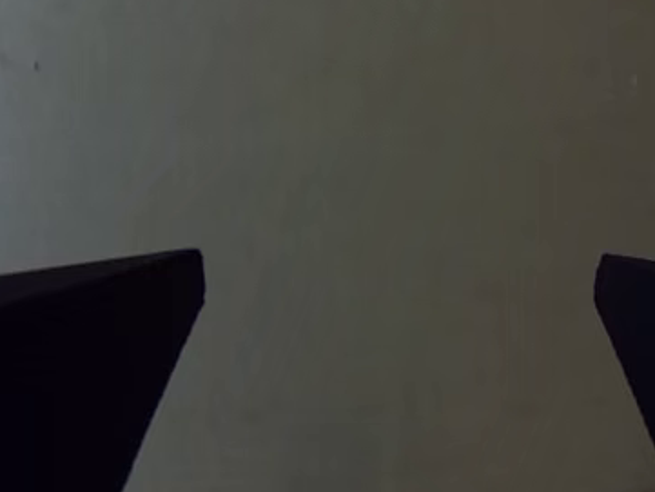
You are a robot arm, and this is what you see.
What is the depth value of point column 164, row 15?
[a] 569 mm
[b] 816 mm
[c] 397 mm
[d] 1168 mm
a
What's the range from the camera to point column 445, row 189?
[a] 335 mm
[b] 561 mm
b
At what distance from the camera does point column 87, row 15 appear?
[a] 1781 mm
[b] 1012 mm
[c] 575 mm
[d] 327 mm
c
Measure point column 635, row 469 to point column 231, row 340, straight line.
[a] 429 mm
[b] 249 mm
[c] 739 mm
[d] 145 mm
a
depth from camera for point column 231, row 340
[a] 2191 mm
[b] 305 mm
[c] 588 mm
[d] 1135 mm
c
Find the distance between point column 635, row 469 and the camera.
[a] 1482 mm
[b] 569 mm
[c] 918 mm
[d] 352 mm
b
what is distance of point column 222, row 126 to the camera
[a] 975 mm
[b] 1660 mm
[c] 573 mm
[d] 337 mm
c
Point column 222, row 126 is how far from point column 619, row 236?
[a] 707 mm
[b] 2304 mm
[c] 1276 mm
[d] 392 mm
d
